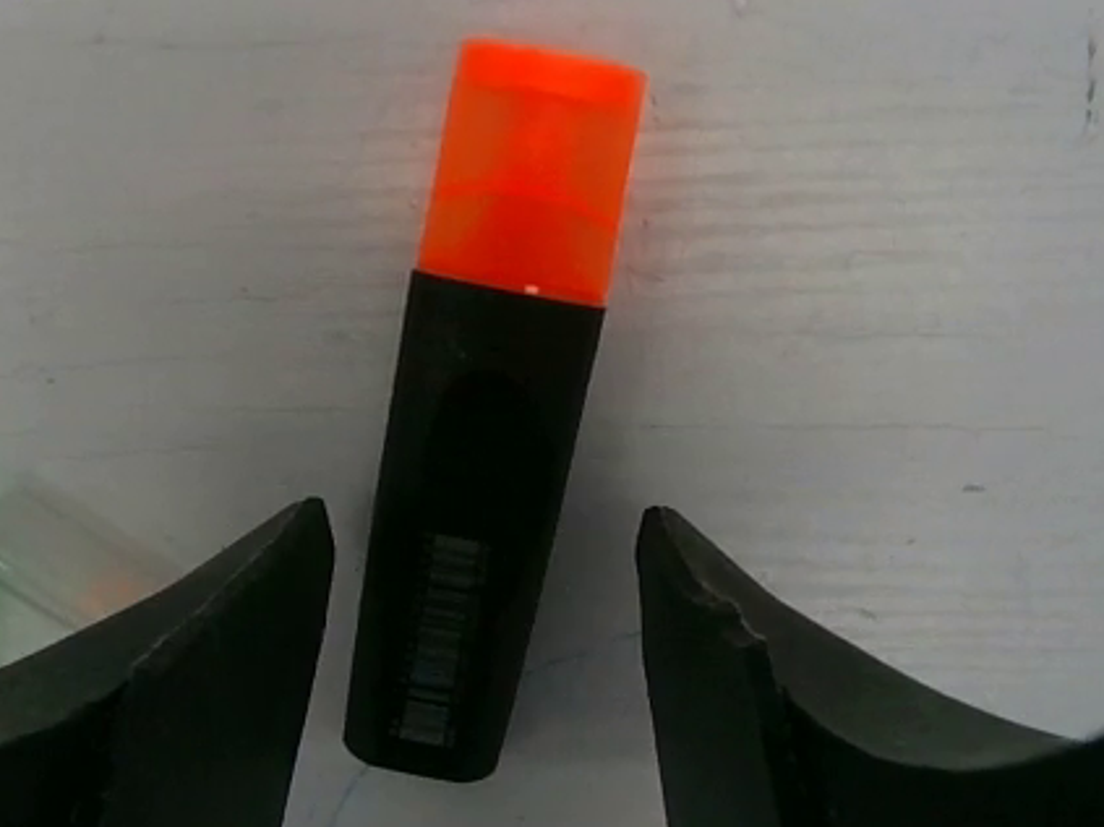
The true width of the orange-capped highlighter is 26 mm.
The estimate for the length of the orange-capped highlighter is 103 mm.
